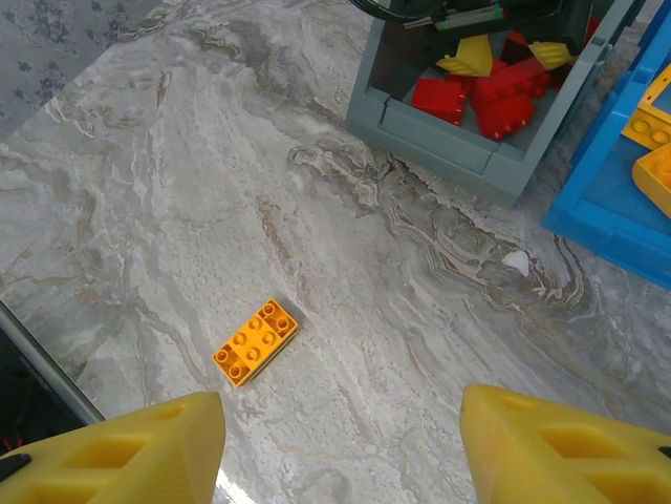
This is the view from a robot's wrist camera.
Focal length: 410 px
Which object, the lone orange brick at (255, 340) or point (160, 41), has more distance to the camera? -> point (160, 41)
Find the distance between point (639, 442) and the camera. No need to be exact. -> about 6 cm
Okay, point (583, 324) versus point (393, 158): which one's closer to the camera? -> point (583, 324)
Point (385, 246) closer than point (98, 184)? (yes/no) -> yes
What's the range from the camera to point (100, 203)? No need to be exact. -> about 40 cm
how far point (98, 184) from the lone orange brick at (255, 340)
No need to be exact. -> about 25 cm
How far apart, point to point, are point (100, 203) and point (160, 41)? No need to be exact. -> about 22 cm
